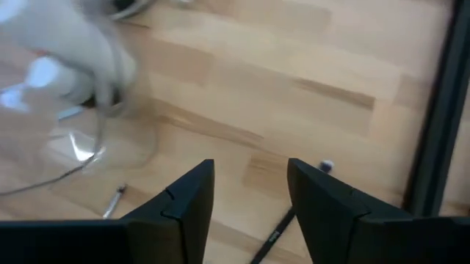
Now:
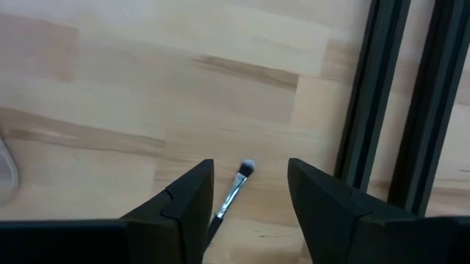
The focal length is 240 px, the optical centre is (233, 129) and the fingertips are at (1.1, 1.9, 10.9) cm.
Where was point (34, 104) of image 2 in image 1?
[177, 98]
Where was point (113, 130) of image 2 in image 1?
[225, 123]
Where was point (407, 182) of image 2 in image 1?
out of view
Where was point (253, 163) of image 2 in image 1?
[332, 163]
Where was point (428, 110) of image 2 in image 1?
out of view
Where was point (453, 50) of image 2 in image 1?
out of view
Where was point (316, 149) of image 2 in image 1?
[389, 161]
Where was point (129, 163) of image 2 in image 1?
[232, 150]
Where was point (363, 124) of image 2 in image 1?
[435, 146]
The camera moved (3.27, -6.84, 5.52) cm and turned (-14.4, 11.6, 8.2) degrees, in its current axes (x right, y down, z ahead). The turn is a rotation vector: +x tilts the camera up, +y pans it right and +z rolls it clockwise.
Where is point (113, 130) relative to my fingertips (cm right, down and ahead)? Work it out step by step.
Match in image 1: (225, 123)
Lens distortion: small
Without the rotation = (225, 123) rotated by (14.4, -11.6, -8.2) degrees = (169, 65)
Disparity in y = 65 - 130 = -65 px
Pixels from centre = 65 - 129 = -64 px
Depth = (focal length * move down - pixels from centre * move ahead) / disparity = (240 * (-6.84) - (-64) * 5.52) / (-65) = (-1641.6 - (-353.28)) / (-65) = -1288.32 / (-65) = 19.8 cm
Right of the camera = (x - centre x) * depth / focal length = (113 - 233) * 19.8 / 240 = -9.9 cm
Down from the camera = (y - centre y) * depth / focal length = (130 - 129) * 19.8 / 240 = 0.1 cm
Offset = (right, down, depth) - fingertips = (-9.9, 0.1, 19.8) - (1.1, 1.9, 10.9) = (-11.0, -1.8, 8.9) cm
Would the fingertips close on that exact spot? no
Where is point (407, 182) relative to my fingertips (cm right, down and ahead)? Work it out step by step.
Match in image 1: out of view, so can't triangulate
Depth by eye: about 20.8 cm
Right of the camera: about 15.3 cm
Down from the camera: about 4.7 cm
Offset = (right, down, depth) - fingertips = (15.3, 4.7, 20.8) - (1.1, 1.9, 10.9) = (14.2, 2.8, 9.9) cm
Would the fingertips close on that exact spot? no
